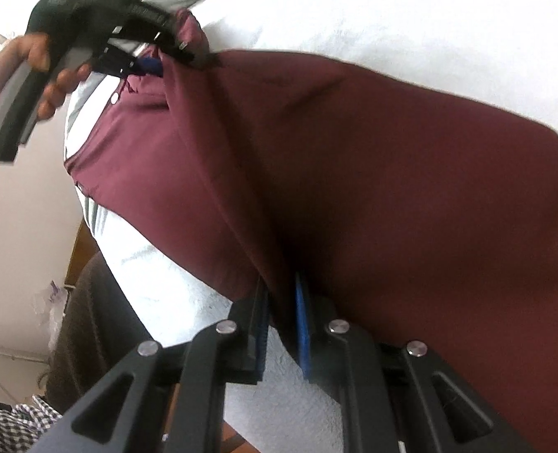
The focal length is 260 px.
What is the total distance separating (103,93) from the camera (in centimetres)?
45.0

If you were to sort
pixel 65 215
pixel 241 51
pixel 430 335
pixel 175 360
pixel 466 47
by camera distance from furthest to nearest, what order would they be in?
pixel 65 215
pixel 241 51
pixel 466 47
pixel 430 335
pixel 175 360

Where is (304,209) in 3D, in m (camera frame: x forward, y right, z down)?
(0.138, 0.014, -0.009)

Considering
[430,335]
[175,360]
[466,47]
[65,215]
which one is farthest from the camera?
[65,215]

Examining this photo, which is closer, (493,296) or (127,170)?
(493,296)

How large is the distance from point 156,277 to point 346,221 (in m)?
0.160

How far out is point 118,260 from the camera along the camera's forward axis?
0.777ft

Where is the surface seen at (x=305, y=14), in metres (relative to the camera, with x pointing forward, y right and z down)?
(0.211, 0.029, -0.238)

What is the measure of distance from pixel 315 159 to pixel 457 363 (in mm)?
133

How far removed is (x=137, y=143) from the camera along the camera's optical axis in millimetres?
240

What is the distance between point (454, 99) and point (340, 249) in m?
0.114

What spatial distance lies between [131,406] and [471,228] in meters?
0.144

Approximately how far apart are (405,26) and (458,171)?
152mm

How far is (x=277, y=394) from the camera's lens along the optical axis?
0.121 m

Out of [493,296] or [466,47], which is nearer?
[493,296]

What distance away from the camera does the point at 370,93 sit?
136 millimetres

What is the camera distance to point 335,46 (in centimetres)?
17.3

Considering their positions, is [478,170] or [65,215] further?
[65,215]

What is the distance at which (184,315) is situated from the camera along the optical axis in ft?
0.553

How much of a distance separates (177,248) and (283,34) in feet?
0.766

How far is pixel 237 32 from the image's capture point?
260mm

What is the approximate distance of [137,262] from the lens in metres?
0.214

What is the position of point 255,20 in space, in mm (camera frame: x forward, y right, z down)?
(254, -33, -271)
